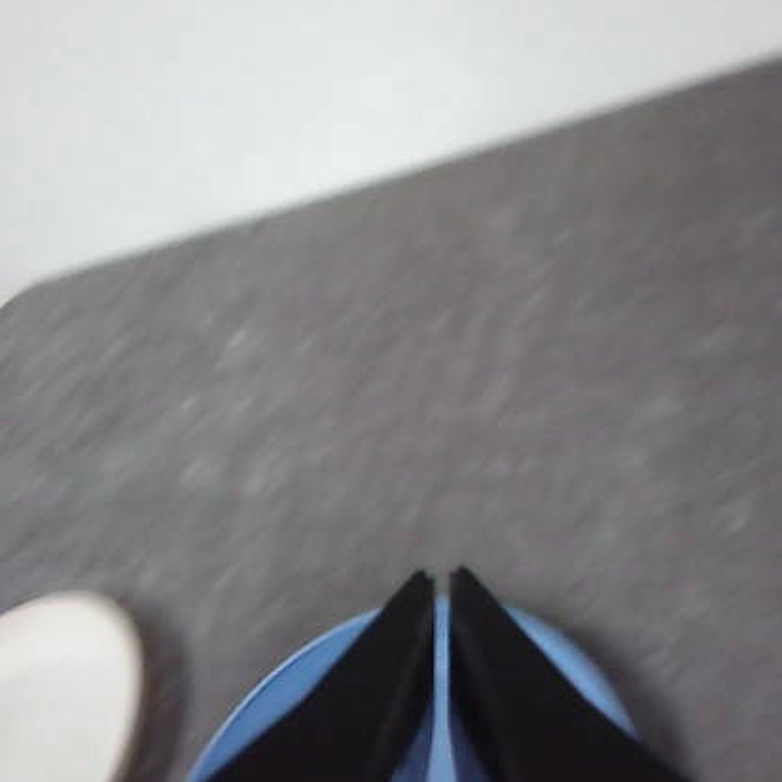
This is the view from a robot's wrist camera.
left-right and up-down from the tool axis to the white plate at (12, 735): left: 22 centimeters; down: 26 centimeters
the white plate at (12, 735) offset from the fingertips along pointing direction: 25 centimeters
